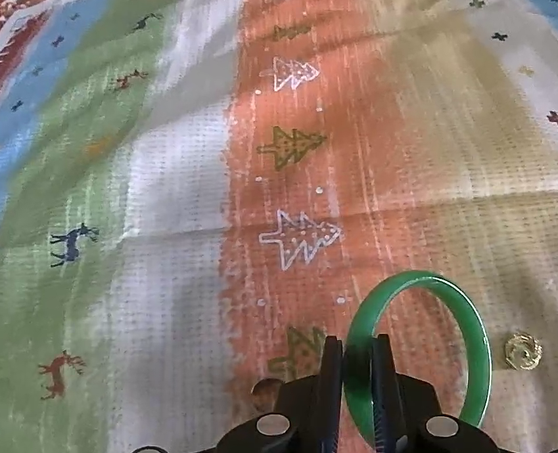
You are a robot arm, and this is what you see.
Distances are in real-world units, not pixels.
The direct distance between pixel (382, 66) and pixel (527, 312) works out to 21 centimeters.
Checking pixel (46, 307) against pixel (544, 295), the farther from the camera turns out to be pixel (46, 307).
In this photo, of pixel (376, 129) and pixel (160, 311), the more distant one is pixel (376, 129).
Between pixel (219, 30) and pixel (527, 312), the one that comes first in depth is pixel (527, 312).
